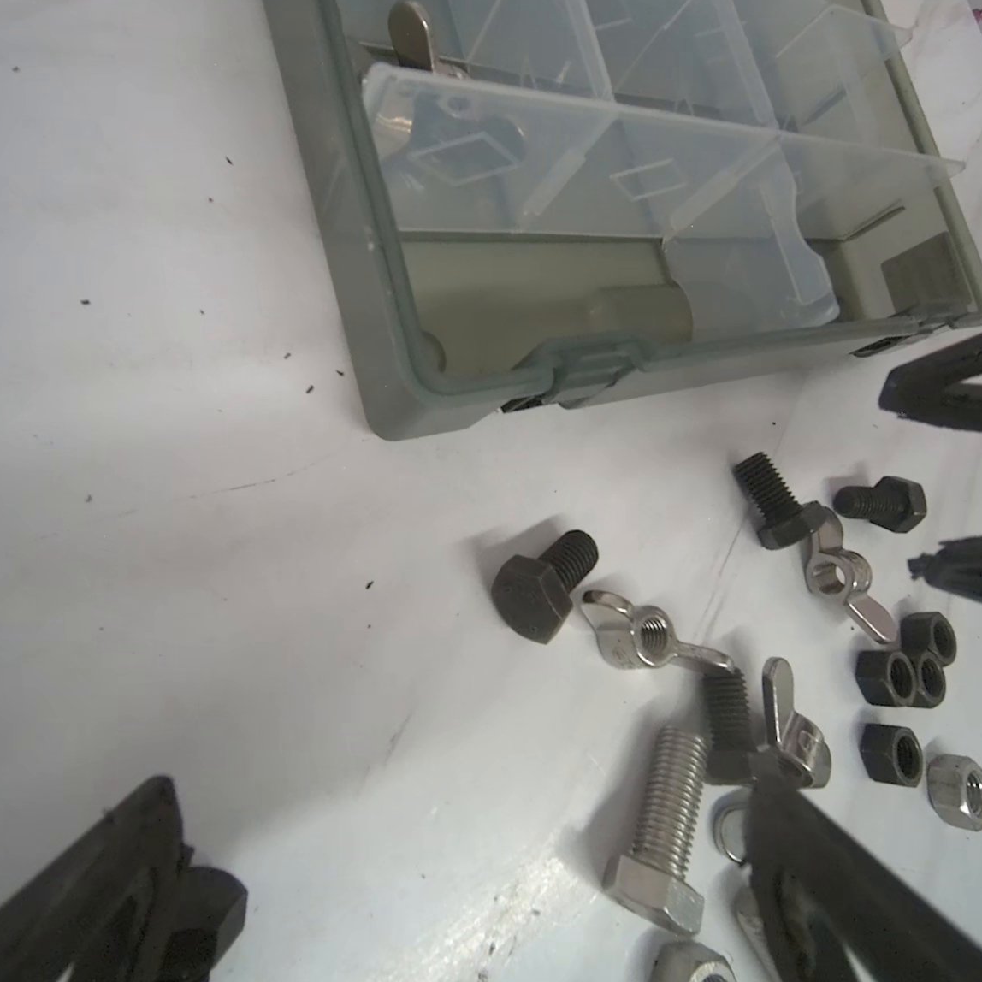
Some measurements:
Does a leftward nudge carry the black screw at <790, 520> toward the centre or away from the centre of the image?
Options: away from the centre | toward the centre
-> toward the centre
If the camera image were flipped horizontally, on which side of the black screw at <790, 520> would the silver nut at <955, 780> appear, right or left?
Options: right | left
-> left
